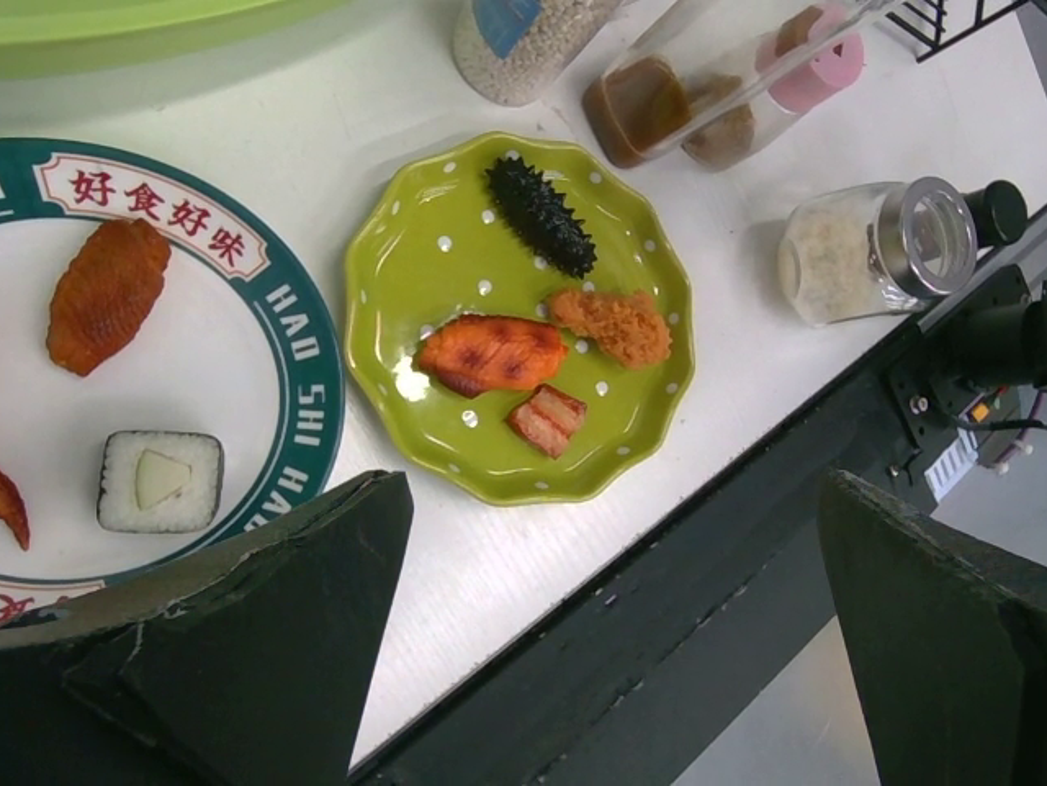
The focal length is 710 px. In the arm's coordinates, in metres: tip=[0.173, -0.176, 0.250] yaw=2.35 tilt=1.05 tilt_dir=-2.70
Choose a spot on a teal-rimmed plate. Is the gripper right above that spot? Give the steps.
Teal-rimmed plate: pixel (13, 328)
Going straight down, the gripper lands at: (383, 473)
Error right in the image ≈ -0.147 m
Error up in the image ≈ 0.059 m
Image right, in the arm's axes = (cos(yaw), sin(yaw)) = (cos(2.35), sin(2.35)) = (-0.703, 0.711)
Image up, in the arm's axes = (-sin(yaw), cos(yaw)) = (-0.711, -0.703)
Move = error right · image right + error up · image up = -0.147 · (-0.703, 0.711) + 0.059 · (-0.711, -0.703) = (0.061, -0.146) m
New position = tip + move = (0.173, -0.176) + (0.061, -0.146) = (0.234, -0.322) m
Distance to move = √(0.061² + (-0.146)²) = 0.158 m
Lined up (within 0.02 m)? 0.158 ≥ 0.02, so no
